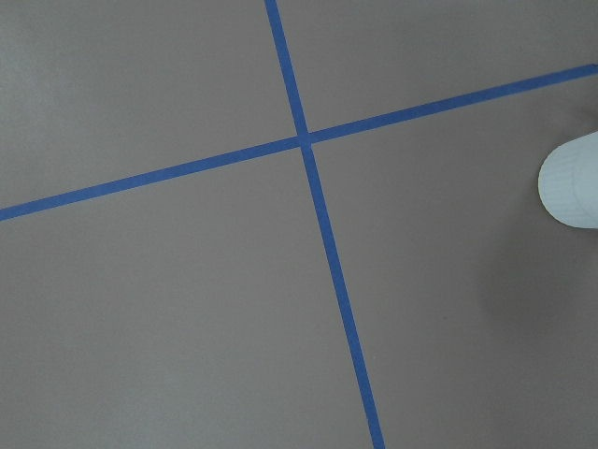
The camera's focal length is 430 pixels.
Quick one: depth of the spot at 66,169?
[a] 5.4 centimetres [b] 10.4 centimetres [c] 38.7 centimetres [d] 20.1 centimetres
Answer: [c] 38.7 centimetres
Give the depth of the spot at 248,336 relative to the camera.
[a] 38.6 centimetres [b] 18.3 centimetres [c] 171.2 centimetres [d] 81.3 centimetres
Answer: [a] 38.6 centimetres
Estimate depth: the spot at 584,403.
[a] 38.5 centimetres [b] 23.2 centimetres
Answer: [a] 38.5 centimetres
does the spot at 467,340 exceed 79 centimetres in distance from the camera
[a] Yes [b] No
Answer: [b] No
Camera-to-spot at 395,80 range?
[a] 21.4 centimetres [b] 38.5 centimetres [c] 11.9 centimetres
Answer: [b] 38.5 centimetres
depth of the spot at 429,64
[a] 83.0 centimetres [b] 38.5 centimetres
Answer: [b] 38.5 centimetres
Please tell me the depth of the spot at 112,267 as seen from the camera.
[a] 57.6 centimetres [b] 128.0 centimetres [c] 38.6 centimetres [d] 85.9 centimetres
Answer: [c] 38.6 centimetres
